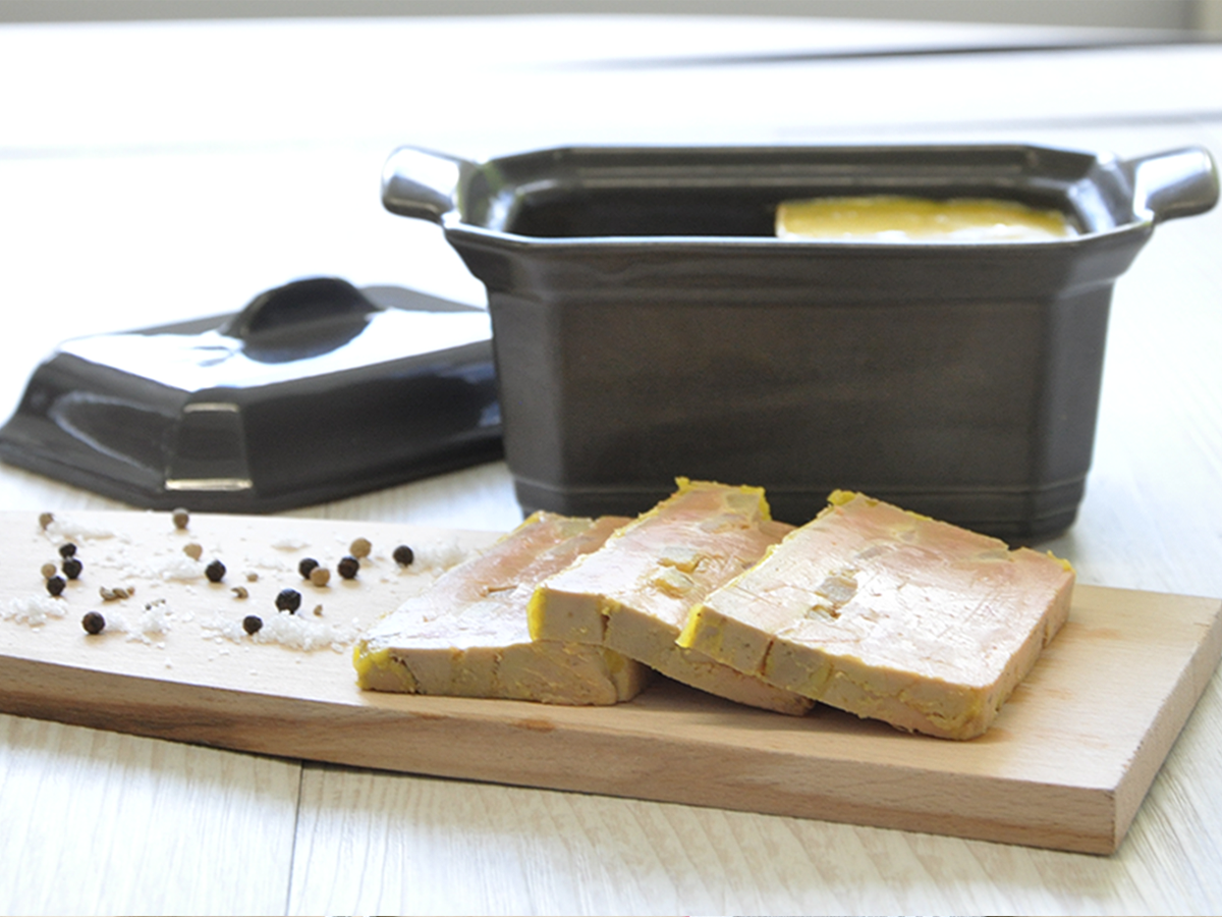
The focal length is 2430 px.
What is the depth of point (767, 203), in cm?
61.3
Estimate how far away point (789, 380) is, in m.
0.534
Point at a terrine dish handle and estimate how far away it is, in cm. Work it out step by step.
Position in the image: (421, 183)
Opposite edges: (383, 182), (457, 183)
Size in the image = sqrt((457 - 383)^2 + (183 - 182)^2) = 74 px
Actual size ≈ 1.7 cm
Distance = focal length * actual size / size in the image = 2430 * 1.7 / 74 = 55.8 cm
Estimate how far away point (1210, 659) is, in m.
0.498
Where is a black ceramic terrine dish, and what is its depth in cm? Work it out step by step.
Position in the image: (798, 323)
Opposite edges: (383, 201), (1104, 335)
Size in the image = sqrt((1104 - 383)^2 + (335 - 201)^2) = 733 px
Actual size ≈ 16.2 cm
Distance = focal length * actual size / size in the image = 2430 * 16.2 / 733 = 53.7 cm
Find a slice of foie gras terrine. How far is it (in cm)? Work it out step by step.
Position in the image: (888, 615)
Opposite edges: (695, 611), (1061, 623)
Size in the image = sqrt((1061 - 695)^2 + (623 - 611)^2) = 366 px
Actual size ≈ 7.1 cm
Distance = focal length * actual size / size in the image = 2430 * 7.1 / 366 = 47.1 cm
